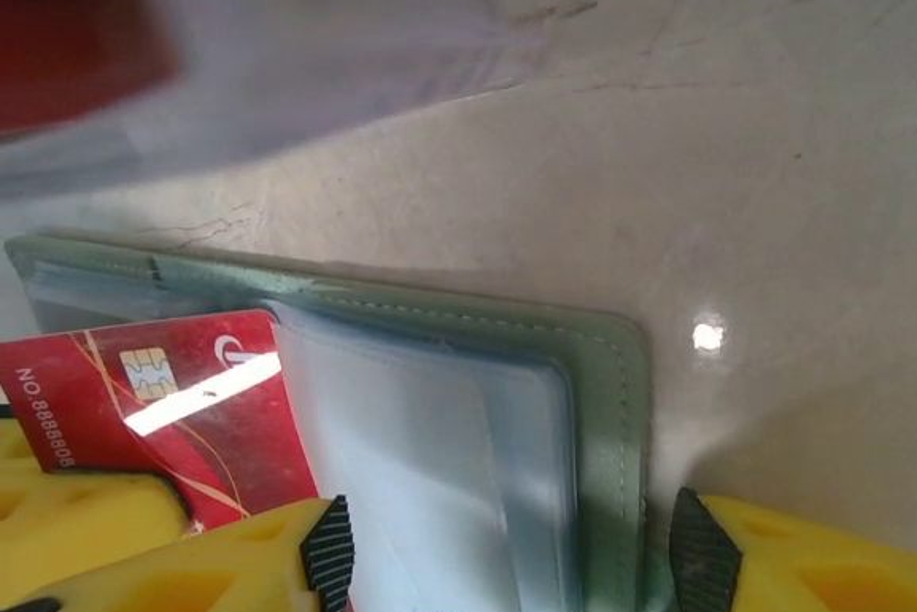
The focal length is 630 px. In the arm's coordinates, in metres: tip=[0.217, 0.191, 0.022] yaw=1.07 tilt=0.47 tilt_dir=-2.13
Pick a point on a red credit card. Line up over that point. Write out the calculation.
Red credit card: pixel (178, 399)
Going straight down, the gripper lands at: (539, 486)
Error right in the image ≈ -0.073 m
Error up in the image ≈ 0.002 m
Image right, in the arm's axes = (cos(yaw), sin(yaw)) = (cos(1.07), sin(1.07)) = (0.480, 0.877)
Image up, in the arm's axes = (-sin(yaw), cos(yaw)) = (-0.877, 0.480)
Move = error right · image right + error up · image up = -0.073 · (0.480, 0.877) + 0.002 · (-0.877, 0.480) = (-0.037, -0.063) m
Target = tip + move = (0.217, 0.191) + (-0.037, -0.063) = (0.180, 0.128) m
Length of the move = √((-0.037)² + (-0.063)²) = 0.073 m
Already lined up (within 0.02 m)? 0.073 ≥ 0.02, so no
